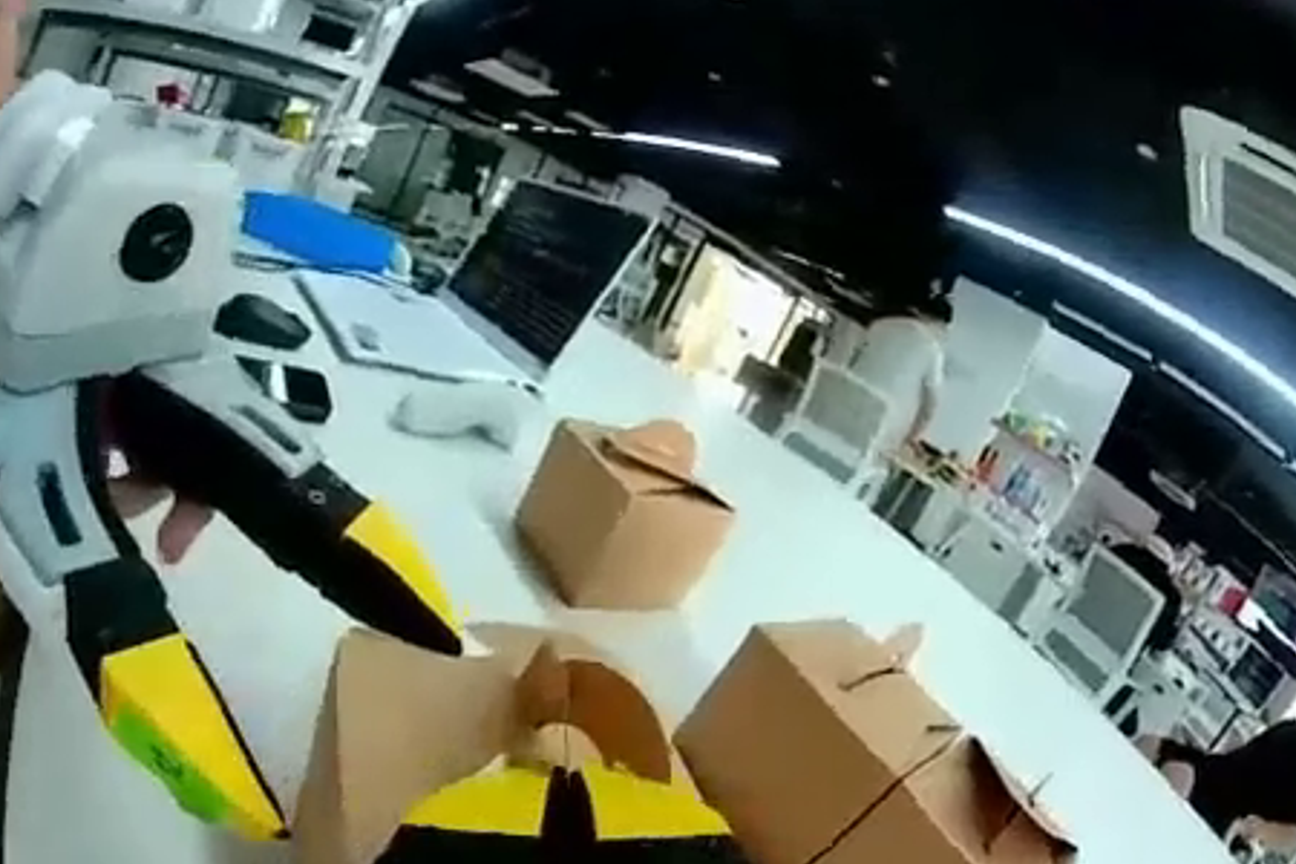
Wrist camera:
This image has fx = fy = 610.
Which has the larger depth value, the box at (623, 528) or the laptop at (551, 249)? The laptop.
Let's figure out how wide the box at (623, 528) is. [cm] Around 14.3cm, I'd say.
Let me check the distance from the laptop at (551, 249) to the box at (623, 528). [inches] 21.6in
